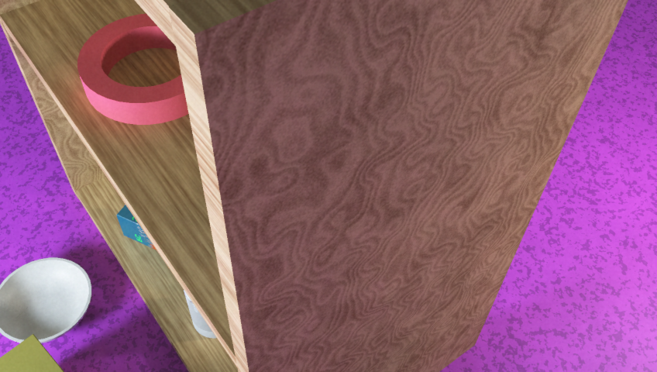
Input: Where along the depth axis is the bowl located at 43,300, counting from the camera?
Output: 749 millimeters.
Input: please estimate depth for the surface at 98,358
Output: 712 millimeters.
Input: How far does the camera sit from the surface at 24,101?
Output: 945 millimeters.
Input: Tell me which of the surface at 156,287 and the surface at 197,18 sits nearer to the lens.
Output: The surface at 197,18.
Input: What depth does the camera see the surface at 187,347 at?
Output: 705 millimeters.
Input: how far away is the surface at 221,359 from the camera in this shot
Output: 698 millimeters.
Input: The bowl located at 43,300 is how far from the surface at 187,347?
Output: 179 millimeters.
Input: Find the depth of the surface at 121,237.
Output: 788 millimeters.
